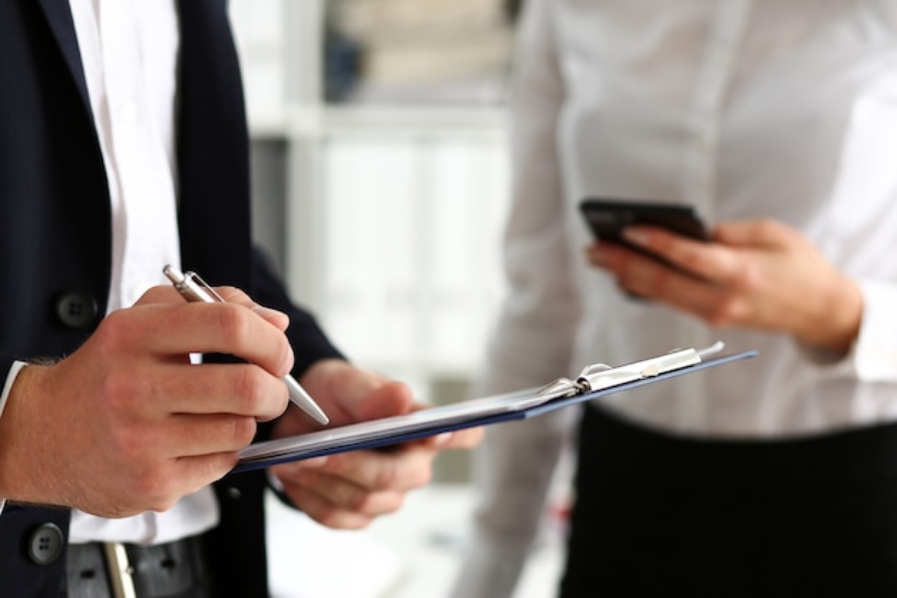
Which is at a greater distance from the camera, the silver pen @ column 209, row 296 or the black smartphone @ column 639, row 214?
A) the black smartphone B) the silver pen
A
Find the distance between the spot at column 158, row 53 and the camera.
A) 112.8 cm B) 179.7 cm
A
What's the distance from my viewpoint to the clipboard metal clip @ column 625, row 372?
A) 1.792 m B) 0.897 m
B
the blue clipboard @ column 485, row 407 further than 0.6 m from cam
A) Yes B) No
A
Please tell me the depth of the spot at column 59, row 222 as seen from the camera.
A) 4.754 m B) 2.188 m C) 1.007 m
C
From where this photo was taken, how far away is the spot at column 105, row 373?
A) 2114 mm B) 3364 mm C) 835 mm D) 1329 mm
C
